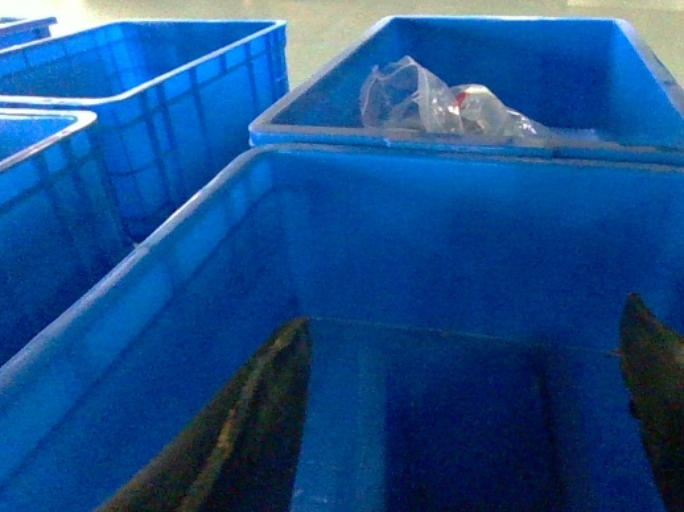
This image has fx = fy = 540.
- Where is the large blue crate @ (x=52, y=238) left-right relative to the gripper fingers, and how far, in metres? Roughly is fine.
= left 0.29
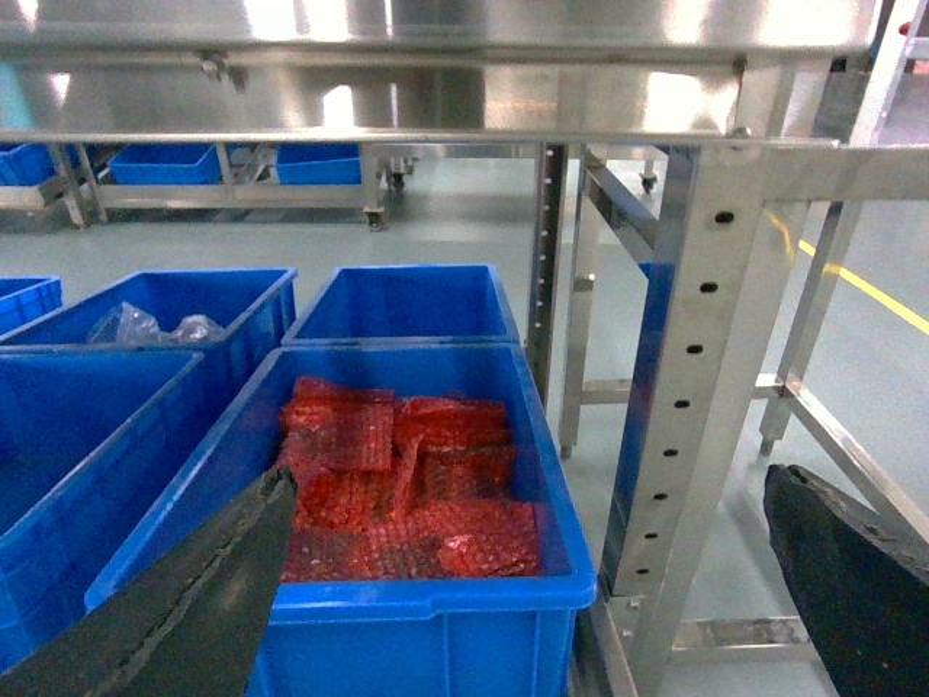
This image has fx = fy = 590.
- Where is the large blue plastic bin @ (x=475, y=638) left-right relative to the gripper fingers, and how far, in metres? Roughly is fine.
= left 0.01
